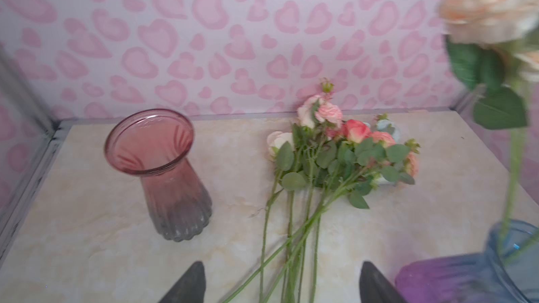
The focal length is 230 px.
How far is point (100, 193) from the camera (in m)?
0.448
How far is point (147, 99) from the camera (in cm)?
56.5
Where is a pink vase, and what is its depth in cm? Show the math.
Location: (184, 204)
Edge pixels: (130, 115), (207, 223)
Size in pixels = √((207 - 130)² + (223 - 115)²) = 133 px
Real size ≈ 21.7 cm
Distance from the camera = focal length × real size / size in pixels = 230 × 21.7 / 133 = 37.5 cm
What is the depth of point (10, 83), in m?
0.453
